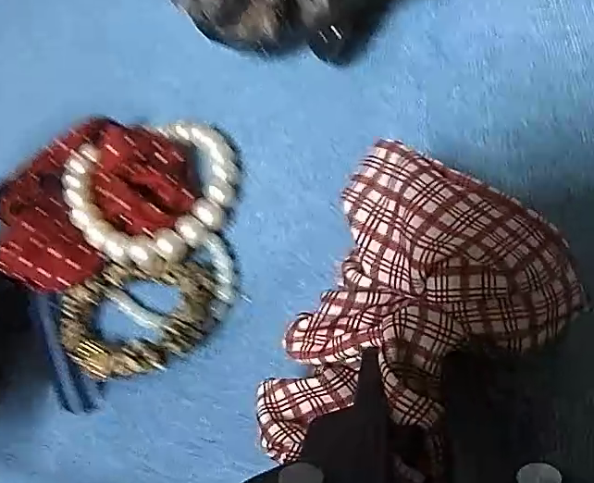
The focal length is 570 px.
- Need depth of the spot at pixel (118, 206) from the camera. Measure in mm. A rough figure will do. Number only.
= 192
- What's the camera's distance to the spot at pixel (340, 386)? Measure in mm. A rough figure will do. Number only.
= 119
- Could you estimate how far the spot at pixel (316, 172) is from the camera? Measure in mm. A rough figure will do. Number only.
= 191
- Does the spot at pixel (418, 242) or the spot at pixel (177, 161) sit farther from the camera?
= spot at pixel (177, 161)
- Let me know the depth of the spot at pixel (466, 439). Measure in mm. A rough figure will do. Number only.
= 84
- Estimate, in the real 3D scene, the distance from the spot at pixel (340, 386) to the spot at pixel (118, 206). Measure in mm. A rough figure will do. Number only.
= 110
